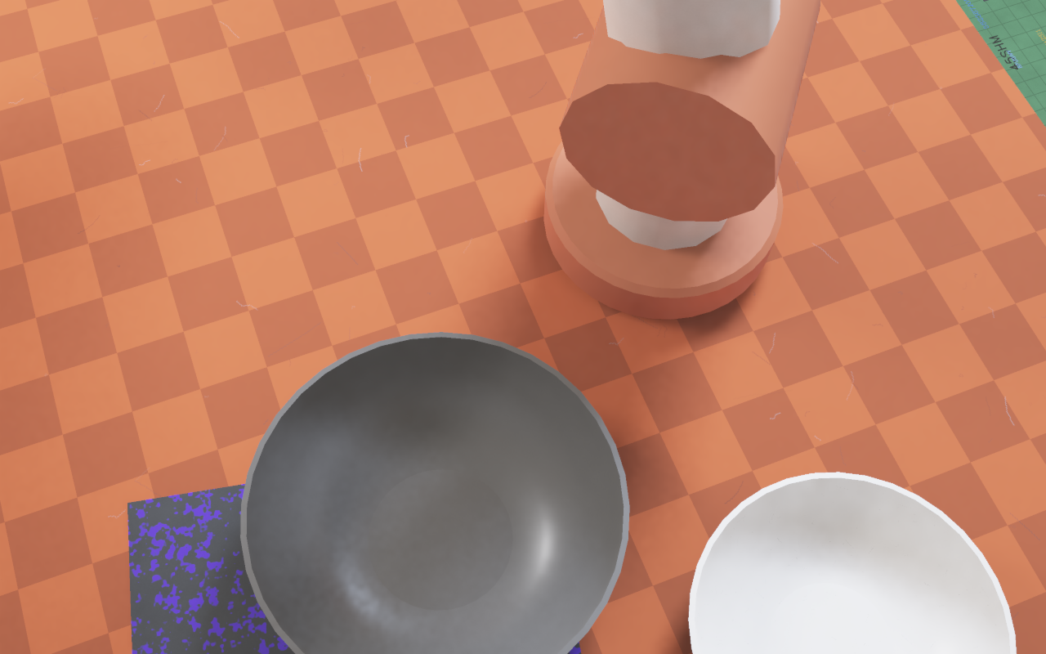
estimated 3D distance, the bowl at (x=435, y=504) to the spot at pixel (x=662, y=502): 12.6cm
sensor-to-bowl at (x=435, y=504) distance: 64.7cm
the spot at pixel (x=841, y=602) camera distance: 62.9cm
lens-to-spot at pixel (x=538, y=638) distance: 59.7cm
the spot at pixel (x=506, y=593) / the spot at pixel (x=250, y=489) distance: 14.5cm
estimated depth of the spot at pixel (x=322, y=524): 63.3cm
